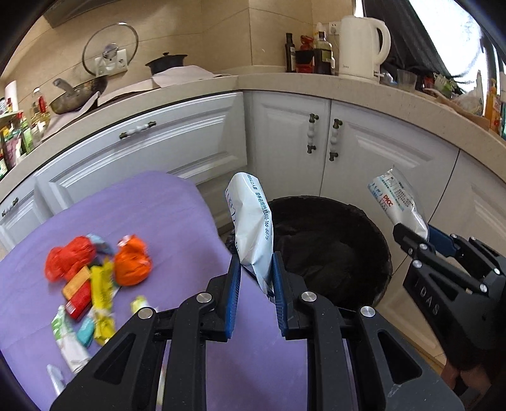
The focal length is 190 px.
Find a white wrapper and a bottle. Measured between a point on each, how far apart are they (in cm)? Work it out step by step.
White wrapper: at (250, 211), depth ≈ 13.1 cm
Bottle: at (288, 54), depth ≈ 68.7 cm
Offset in the image plane ≈ 76.6 cm
Depth offset = 68.7 − 13.1 = 55.6 cm
Total distance = √(offset in the image plane² + depth offset²) = √(76.6² + 55.6²) = 94.7 cm
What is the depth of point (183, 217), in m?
0.245
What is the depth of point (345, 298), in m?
0.348
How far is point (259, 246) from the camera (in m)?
0.112
